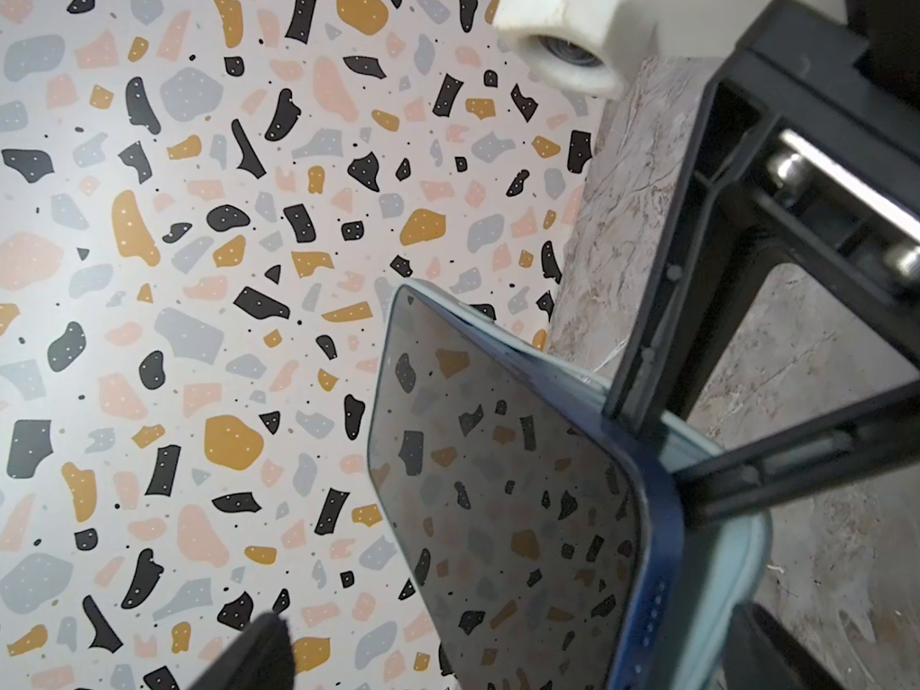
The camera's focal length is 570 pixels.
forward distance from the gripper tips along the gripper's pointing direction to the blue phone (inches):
1.1
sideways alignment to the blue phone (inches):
0.2 right
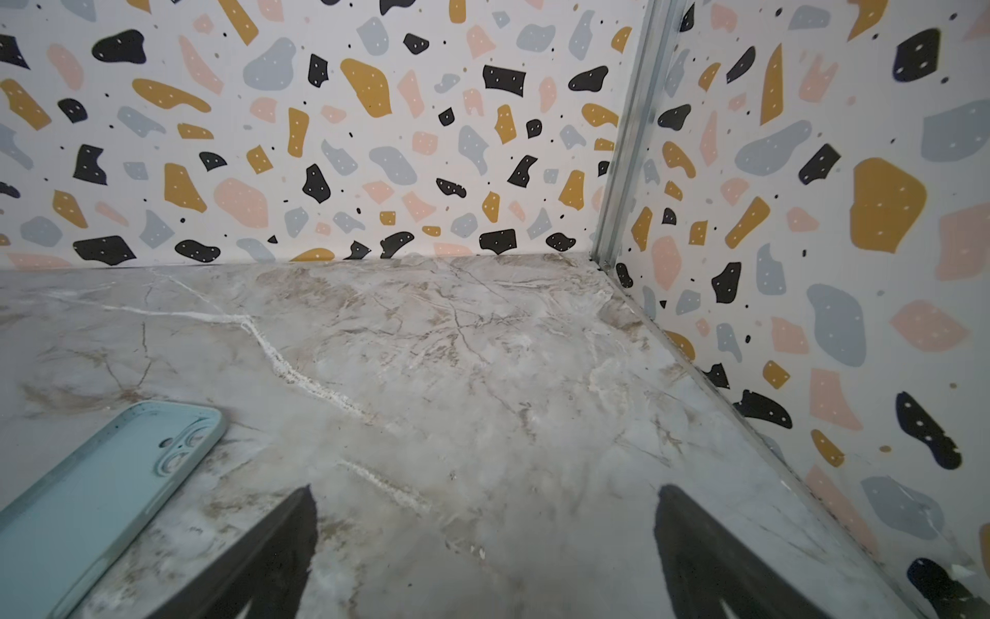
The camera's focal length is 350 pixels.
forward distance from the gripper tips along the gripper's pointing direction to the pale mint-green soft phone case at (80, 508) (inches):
2.5
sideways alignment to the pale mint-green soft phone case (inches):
9.0 left
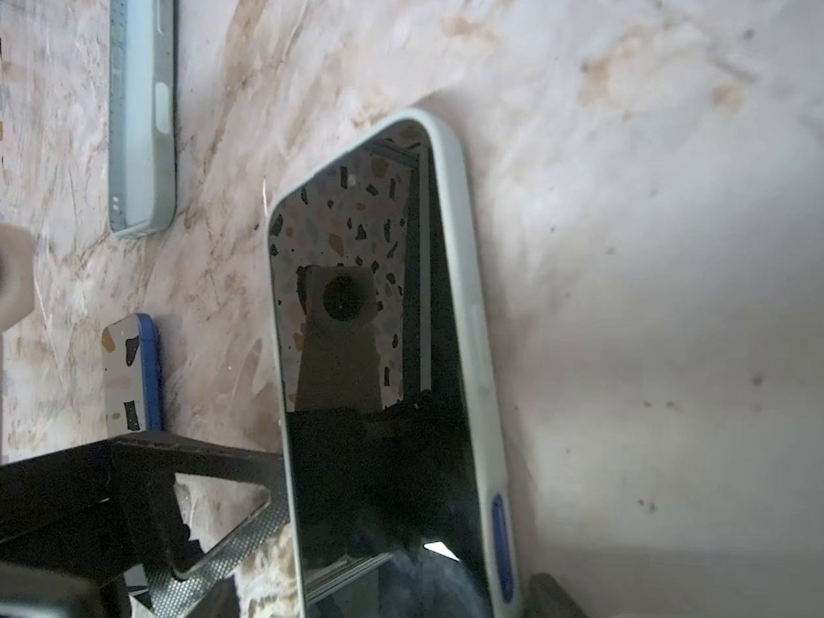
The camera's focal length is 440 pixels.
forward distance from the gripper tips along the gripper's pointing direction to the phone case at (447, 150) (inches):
1.8
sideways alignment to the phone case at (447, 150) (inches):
0.5 right
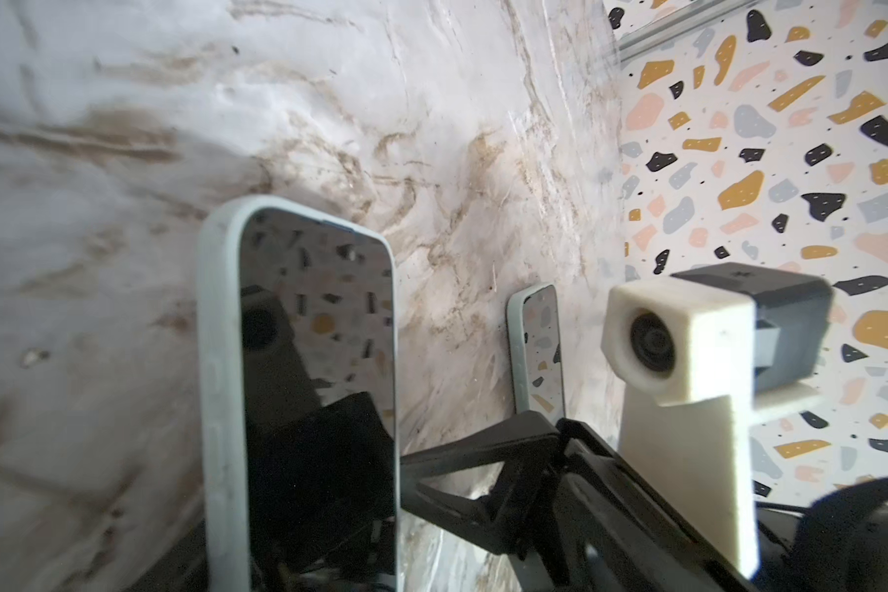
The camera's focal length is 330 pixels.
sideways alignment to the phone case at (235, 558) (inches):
1.4 left
